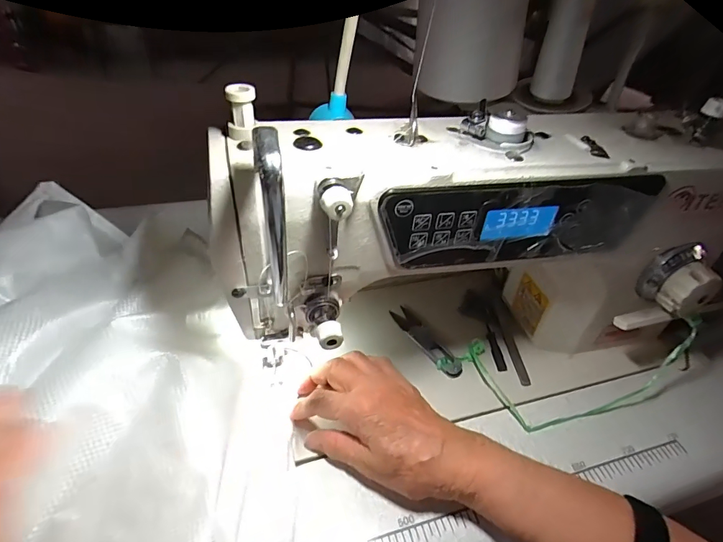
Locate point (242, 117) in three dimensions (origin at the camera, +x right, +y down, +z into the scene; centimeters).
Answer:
(-6.9, -9.0, 25.5)

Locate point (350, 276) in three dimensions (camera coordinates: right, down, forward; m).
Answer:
(-0.007, 0.004, 0.296)

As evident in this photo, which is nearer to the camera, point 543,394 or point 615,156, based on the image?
point 615,156

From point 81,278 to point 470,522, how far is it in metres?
0.344

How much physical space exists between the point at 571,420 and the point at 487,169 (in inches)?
9.38

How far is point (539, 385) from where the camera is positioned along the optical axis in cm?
39.8

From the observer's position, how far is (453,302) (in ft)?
1.546

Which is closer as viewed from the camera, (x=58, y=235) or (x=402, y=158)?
(x=402, y=158)

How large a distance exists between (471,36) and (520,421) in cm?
49.1

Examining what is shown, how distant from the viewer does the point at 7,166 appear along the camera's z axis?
1467mm

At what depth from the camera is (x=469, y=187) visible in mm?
266

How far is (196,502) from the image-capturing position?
0.236 m

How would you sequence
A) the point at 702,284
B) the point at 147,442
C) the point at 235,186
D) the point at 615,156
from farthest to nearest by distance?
the point at 702,284 → the point at 615,156 → the point at 147,442 → the point at 235,186

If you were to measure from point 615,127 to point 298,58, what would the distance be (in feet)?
6.124

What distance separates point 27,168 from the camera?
149.0 cm

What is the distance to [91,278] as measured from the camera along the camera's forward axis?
1.135ft

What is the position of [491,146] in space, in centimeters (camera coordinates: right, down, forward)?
(8.7, -8.3, 28.5)

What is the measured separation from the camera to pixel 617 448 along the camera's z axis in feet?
1.153

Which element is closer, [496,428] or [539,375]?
[496,428]

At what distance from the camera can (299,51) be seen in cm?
192.2

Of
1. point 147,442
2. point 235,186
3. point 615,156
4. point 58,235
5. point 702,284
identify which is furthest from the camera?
point 58,235

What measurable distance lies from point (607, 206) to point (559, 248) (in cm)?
4.3

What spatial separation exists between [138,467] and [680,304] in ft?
1.343
